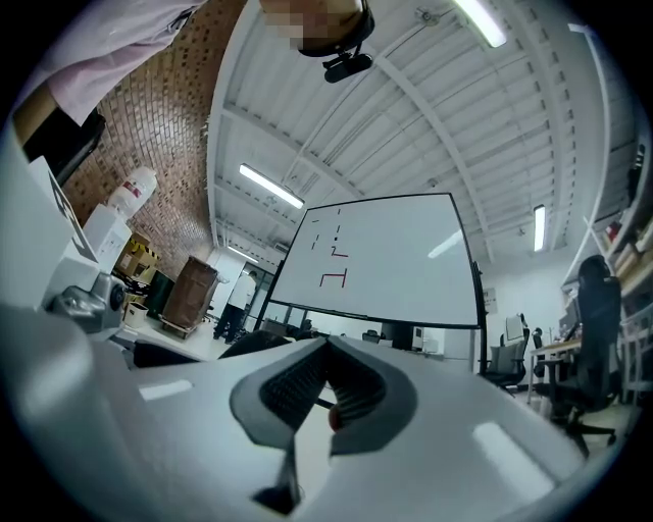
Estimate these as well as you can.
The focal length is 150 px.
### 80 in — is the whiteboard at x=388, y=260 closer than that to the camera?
Yes

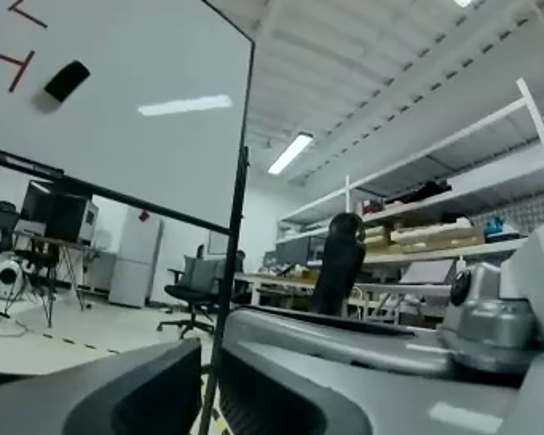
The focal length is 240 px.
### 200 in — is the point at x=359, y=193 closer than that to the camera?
Yes

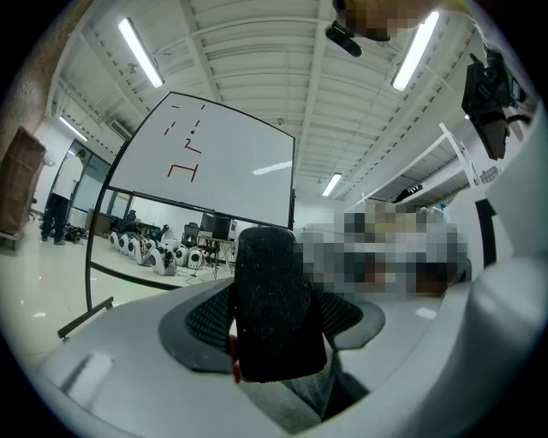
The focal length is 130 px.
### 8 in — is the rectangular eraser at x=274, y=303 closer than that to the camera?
Yes

